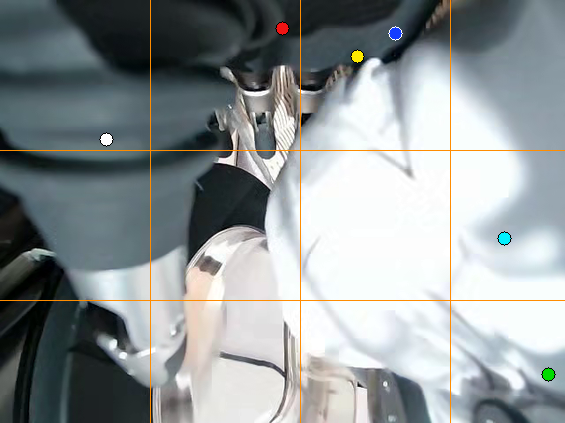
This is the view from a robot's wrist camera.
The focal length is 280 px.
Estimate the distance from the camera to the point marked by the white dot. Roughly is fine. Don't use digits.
forty-eight millimetres
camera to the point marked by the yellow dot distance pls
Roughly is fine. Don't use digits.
seventy-three millimetres
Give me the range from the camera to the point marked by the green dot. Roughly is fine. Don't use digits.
sixty-three millimetres
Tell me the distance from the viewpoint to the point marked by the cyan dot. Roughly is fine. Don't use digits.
sixty-five millimetres
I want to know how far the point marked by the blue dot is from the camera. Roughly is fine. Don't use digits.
sixty-six millimetres
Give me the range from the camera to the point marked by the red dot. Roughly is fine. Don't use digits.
fifty-nine millimetres
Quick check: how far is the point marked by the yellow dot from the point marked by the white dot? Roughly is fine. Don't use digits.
sixty-four millimetres
